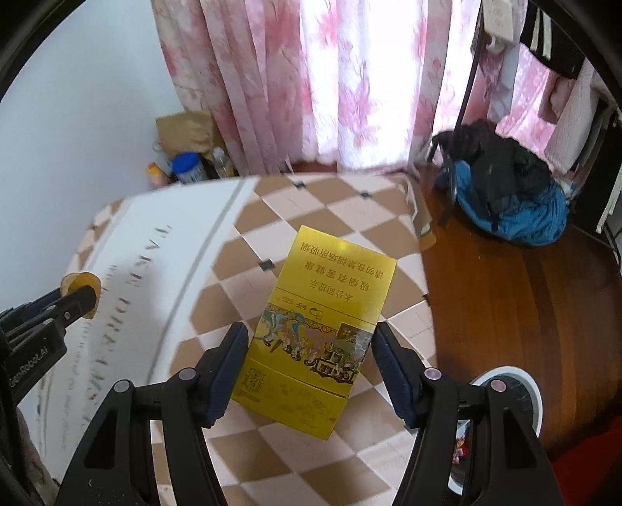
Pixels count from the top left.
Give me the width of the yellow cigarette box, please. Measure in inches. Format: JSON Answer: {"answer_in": 2.0}
